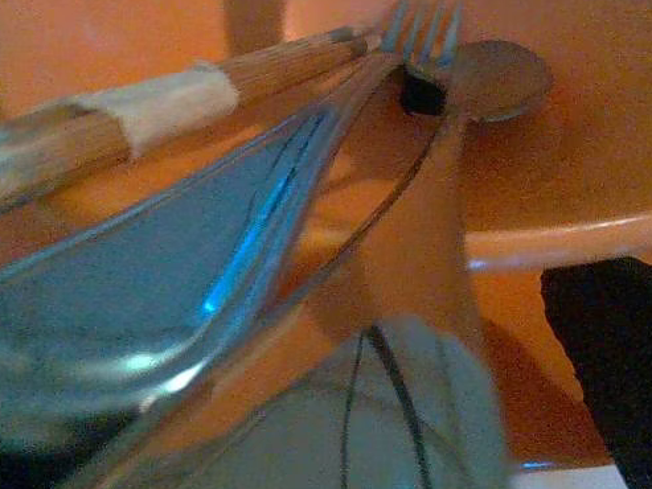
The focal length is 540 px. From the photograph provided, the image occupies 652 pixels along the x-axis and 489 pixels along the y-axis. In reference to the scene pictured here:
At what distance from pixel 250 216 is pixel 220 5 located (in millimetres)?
120

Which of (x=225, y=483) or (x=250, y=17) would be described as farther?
(x=250, y=17)

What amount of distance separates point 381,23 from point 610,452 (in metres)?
0.137

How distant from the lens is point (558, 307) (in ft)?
0.292

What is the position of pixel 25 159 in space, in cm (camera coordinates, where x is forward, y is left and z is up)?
(6.1, 3.4, 1.0)

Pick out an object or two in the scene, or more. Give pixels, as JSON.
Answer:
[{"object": "fork", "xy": [447, 49]}, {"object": "spoon", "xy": [103, 299]}]

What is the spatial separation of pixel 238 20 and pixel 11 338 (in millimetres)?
128

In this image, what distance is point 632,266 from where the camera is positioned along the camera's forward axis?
0.076 m

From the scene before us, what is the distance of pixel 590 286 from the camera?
82 mm

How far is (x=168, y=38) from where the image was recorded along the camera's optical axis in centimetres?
14.4

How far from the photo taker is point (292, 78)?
0.345 ft

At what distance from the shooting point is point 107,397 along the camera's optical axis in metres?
0.054

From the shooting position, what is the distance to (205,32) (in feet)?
0.502

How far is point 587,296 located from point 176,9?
12.9 centimetres

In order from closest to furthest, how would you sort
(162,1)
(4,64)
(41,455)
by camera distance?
(41,455) → (4,64) → (162,1)

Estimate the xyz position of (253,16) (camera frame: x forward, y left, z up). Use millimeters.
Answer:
(161, 22, 70)

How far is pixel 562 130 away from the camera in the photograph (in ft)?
0.418

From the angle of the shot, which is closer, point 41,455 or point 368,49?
point 41,455
